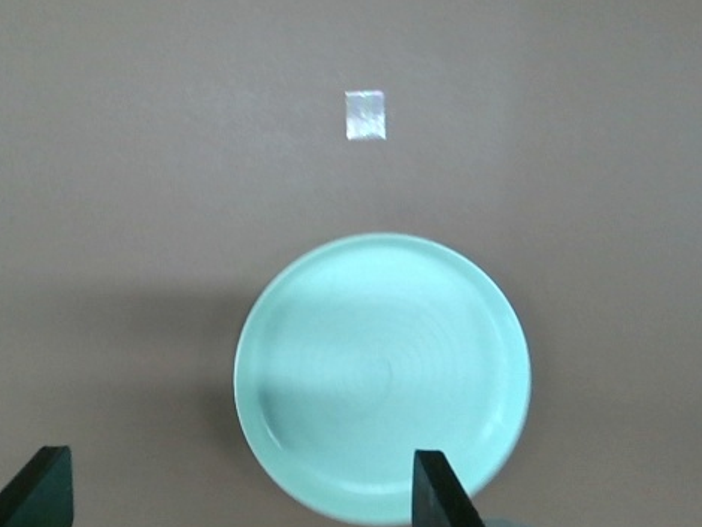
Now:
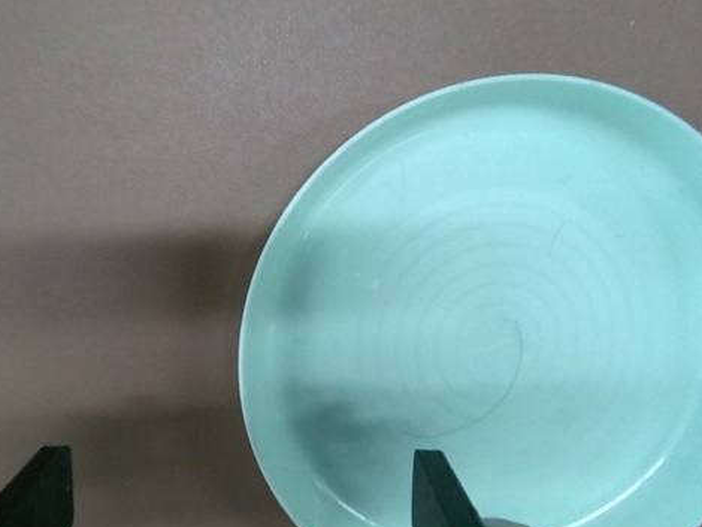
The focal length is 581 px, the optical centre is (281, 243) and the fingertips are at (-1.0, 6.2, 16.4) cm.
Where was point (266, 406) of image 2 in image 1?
[248, 389]
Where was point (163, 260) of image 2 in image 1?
[195, 305]
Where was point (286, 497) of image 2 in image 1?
[250, 438]
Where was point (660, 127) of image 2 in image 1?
[469, 269]
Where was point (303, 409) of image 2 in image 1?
[268, 394]
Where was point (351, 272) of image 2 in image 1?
[301, 323]
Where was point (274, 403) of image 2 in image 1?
[252, 388]
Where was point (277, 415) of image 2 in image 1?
[253, 395]
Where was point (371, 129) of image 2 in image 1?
[318, 249]
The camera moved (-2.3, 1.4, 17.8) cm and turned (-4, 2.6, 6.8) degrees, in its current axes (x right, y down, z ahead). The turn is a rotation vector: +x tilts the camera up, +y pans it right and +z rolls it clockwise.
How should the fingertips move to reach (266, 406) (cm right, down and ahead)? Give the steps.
In image 1: (248, 389)
Lens distortion: small
Without the rotation = (248, 389) rotated by (4, -2.6, -6.8) degrees = (237, 351)
Disparity in y = 351 - 406 = -55 px
Pixels from centre = 351 - 243 = 108 px
Depth = (focal length * move down - pixels from centre * move ahead) / disparity = (581 * 1.4 - 108 * 17.8) / (-55) = (813.4 - 1922.4) / (-55) = -1109 / (-55) = 20.2 cm
Right of the camera = (x - centre x) * depth / focal length = (266 - 281) * 20.2 / 581 = -0.5 cm
Down from the camera = (y - centre y) * depth / focal length = (406 - 243) * 20.2 / 581 = 5.7 cm
Offset = (right, down, depth) - fingertips = (-0.5, 5.7, 20.2) - (-1.0, 6.2, 16.4) = (0.5, -0.5, 3.8) cm
Between the fingers? no
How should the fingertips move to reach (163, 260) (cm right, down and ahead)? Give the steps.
In image 1: (195, 305)
Lens distortion: small, but the parallax is too slight for a reliable depth
Depth by eye ~ 19.7 cm
Right of the camera = (x - centre x) * depth / focal length = (163 - 281) * 19.7 / 581 = -4.0 cm
Down from the camera = (y - centre y) * depth / focal length = (260 - 243) * 19.7 / 581 = 0.6 cm
Offset = (right, down, depth) - fingertips = (-4.0, 0.6, 19.7) - (-1.0, 6.2, 16.4) = (-3.0, -5.6, 3.3) cm
Between the fingers? no
